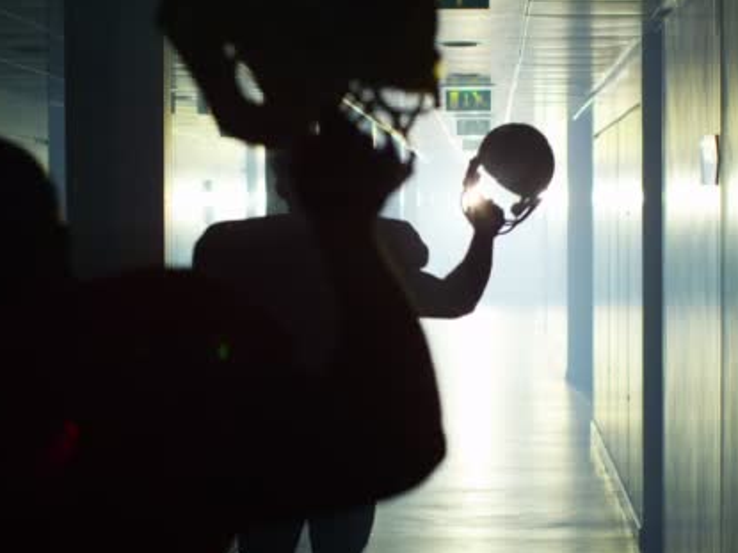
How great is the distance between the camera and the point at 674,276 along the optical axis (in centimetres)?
608

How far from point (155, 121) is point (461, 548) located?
3.77m

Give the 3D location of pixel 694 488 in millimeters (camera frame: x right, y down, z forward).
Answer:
(1380, 897, 5318)

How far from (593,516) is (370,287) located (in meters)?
7.25

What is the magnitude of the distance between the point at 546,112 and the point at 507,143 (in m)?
12.4

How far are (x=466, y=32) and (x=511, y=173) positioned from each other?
18.9 ft

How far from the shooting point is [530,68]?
962 centimetres

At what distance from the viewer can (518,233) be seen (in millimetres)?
33595

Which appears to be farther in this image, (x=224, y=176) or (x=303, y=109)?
(x=224, y=176)

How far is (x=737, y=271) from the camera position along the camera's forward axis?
4106 mm

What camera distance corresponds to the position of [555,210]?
692 inches

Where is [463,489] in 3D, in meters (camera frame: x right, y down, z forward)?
(0.65, 1.48, 8.69)

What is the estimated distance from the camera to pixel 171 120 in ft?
14.5

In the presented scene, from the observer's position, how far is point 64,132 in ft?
12.2

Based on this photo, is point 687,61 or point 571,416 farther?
point 571,416

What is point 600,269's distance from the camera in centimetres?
1044

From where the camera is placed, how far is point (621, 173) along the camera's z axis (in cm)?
844

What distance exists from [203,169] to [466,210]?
5.43 meters

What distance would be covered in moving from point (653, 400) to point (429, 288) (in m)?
5.02

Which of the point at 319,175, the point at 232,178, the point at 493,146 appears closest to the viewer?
the point at 319,175

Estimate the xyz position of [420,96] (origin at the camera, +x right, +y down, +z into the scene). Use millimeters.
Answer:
(45, -158, 1100)

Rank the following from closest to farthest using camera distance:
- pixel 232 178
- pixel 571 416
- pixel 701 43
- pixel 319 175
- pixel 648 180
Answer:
pixel 319 175 < pixel 701 43 < pixel 648 180 < pixel 232 178 < pixel 571 416

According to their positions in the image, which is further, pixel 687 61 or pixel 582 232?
pixel 582 232
